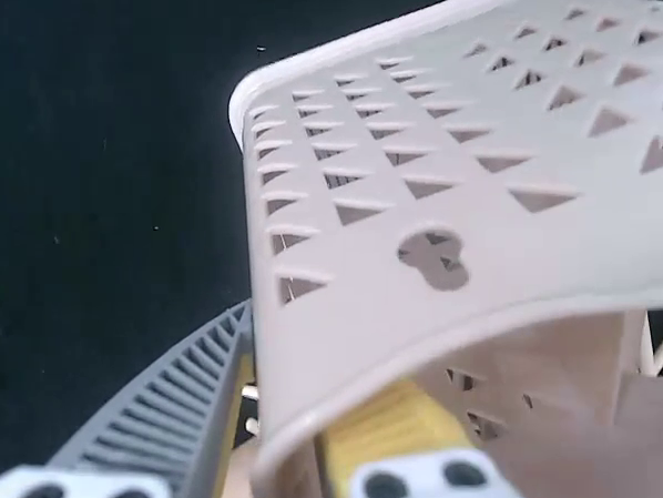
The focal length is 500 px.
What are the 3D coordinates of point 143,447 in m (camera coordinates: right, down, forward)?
(-0.030, 0.032, 0.081)

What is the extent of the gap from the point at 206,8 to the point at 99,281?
0.138m

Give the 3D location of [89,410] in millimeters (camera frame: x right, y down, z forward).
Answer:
(-116, 78, 241)

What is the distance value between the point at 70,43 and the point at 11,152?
5.8cm

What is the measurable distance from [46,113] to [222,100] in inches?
3.31

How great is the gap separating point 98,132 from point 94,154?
1.1 cm

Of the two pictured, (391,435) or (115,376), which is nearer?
(391,435)

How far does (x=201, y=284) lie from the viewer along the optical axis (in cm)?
23.8

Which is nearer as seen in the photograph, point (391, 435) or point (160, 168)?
point (391, 435)

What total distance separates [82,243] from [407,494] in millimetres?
213

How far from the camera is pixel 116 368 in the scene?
0.240 m

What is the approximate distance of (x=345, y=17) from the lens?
0.232m

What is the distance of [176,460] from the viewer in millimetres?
80

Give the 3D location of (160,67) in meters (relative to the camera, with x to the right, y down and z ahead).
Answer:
(-0.080, -0.085, 0.233)

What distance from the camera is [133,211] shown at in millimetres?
236

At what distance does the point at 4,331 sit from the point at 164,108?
0.131 metres

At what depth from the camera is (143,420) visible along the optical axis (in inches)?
3.48

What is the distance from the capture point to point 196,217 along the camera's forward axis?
9.30 inches

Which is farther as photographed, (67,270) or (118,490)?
(67,270)

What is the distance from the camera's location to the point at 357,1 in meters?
0.231

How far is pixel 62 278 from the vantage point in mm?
237
